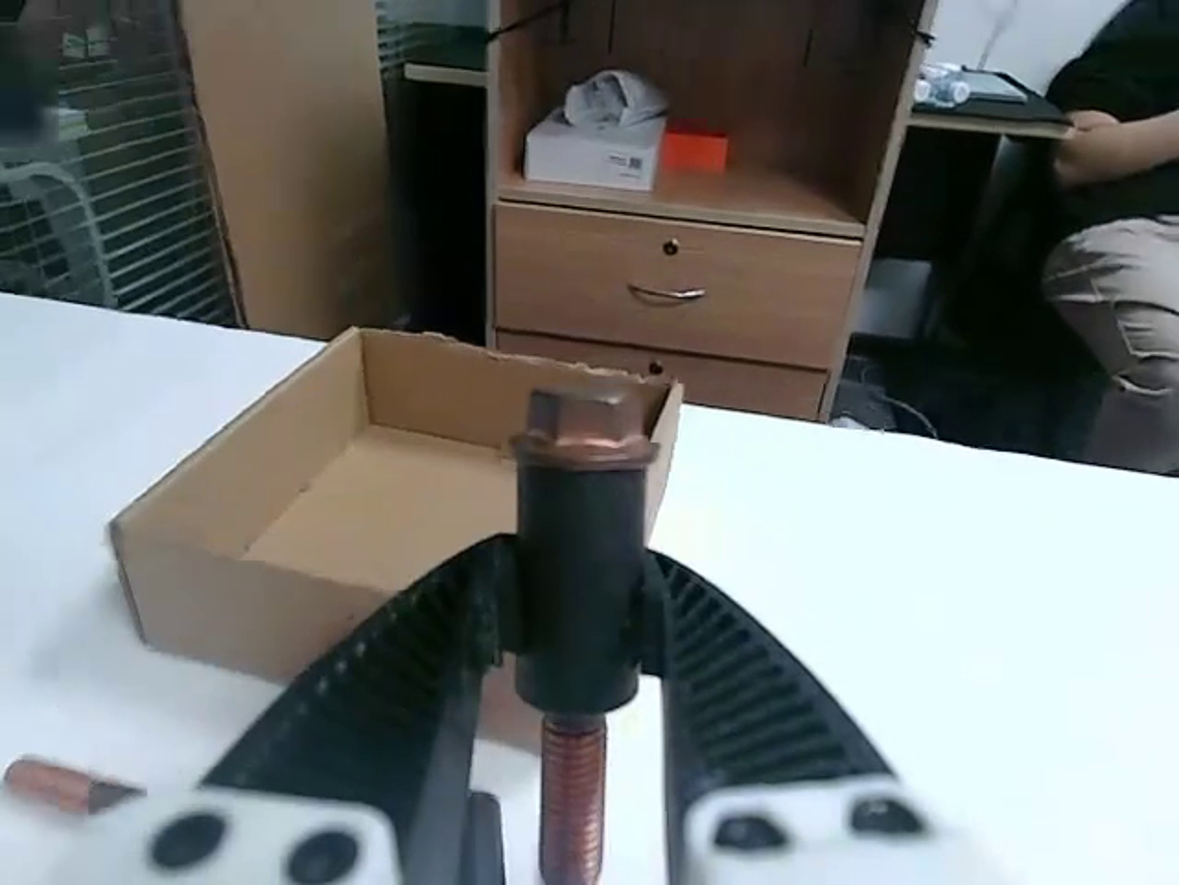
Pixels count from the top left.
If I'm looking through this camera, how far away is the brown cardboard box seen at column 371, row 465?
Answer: 37.0 centimetres.
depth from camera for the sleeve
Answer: 142.7 centimetres.
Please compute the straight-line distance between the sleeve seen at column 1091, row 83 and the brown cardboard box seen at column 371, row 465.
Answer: 154.5 centimetres.
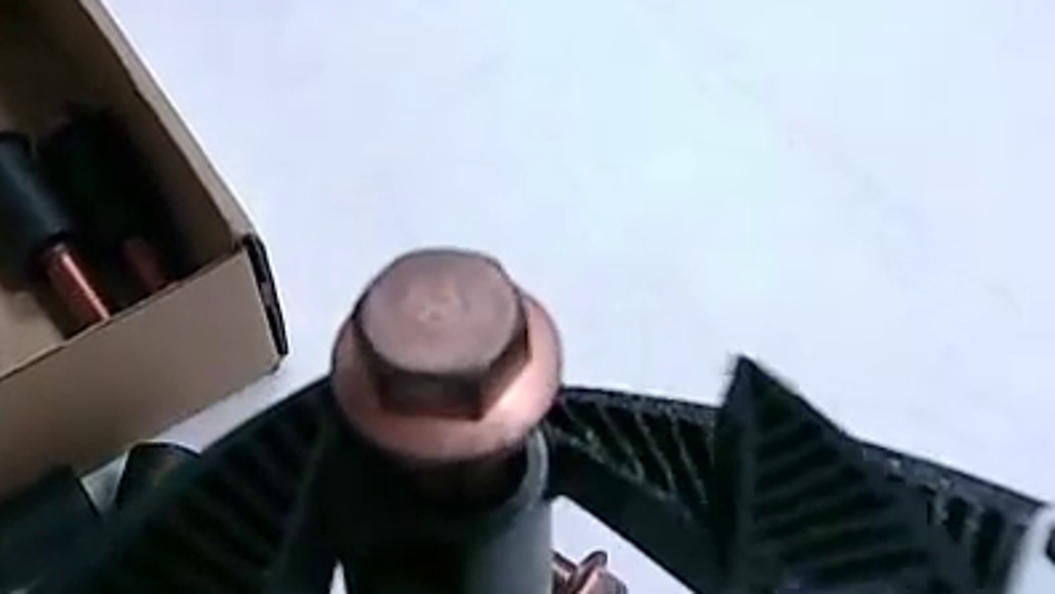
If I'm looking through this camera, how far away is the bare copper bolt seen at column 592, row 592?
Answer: 24.3 centimetres.
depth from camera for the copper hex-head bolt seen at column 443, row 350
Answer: 11.0 centimetres.
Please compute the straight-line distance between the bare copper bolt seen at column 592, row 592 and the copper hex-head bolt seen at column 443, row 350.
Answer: 15.0 centimetres.
